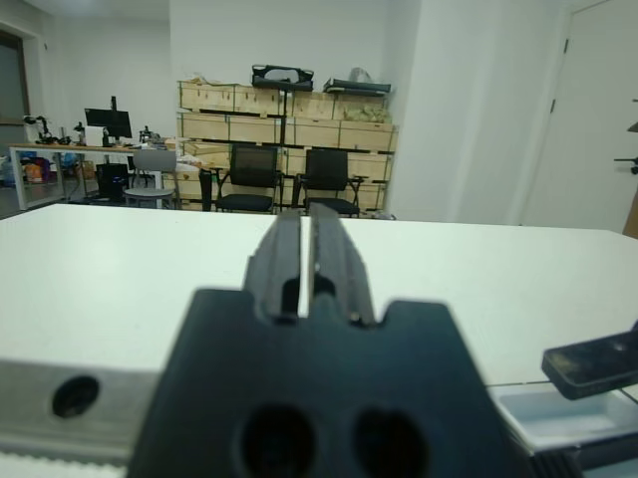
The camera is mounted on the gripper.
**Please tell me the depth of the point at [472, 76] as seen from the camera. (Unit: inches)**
about 108.5 inches

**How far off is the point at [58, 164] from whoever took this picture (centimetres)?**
about 360.1 centimetres

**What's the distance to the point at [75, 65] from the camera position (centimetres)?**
about 377.8 centimetres

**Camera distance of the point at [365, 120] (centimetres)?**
about 311.0 centimetres

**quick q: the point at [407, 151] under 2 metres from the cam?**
no

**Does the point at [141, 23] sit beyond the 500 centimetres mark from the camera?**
no

